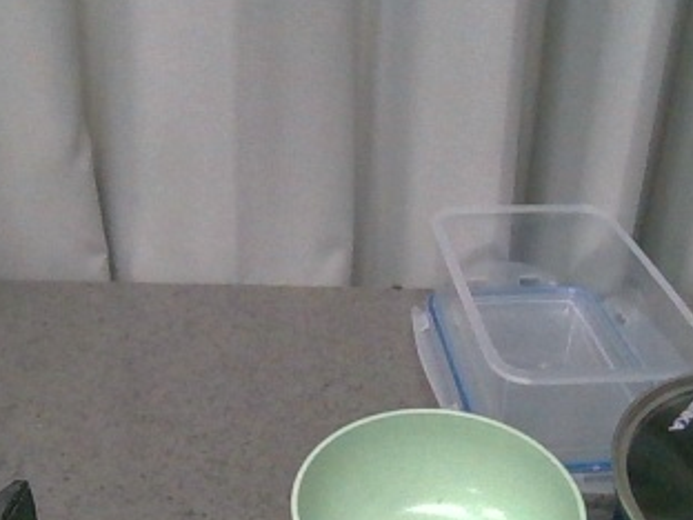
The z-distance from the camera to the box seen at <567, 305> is 68.9 cm.
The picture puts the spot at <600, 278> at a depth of 67.9 cm.
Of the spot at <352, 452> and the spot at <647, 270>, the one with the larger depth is the spot at <647, 270>.
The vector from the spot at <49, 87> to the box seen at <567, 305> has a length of 41.6 cm.
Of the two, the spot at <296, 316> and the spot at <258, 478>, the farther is the spot at <296, 316>.
